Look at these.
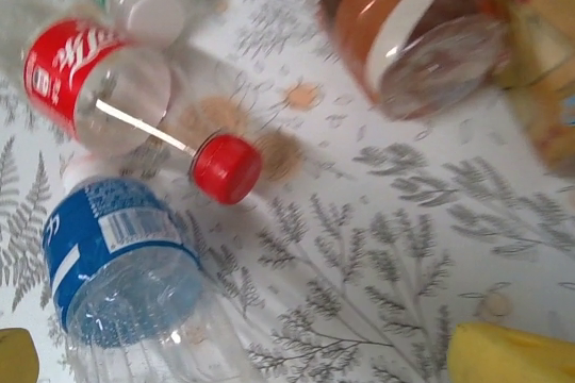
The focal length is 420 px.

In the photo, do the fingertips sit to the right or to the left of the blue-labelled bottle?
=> Right
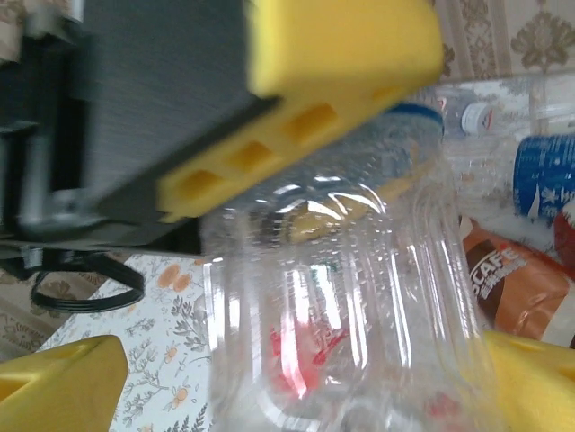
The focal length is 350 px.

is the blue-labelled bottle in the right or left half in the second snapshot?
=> Right
